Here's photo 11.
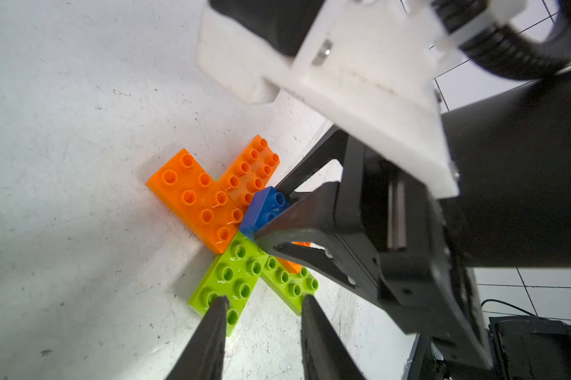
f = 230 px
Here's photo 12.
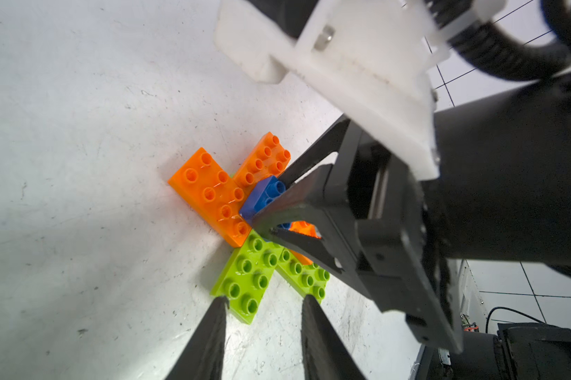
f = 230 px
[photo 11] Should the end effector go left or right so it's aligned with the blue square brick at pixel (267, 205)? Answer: Right.
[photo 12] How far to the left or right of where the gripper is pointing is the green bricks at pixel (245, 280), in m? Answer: Left 0.004 m.
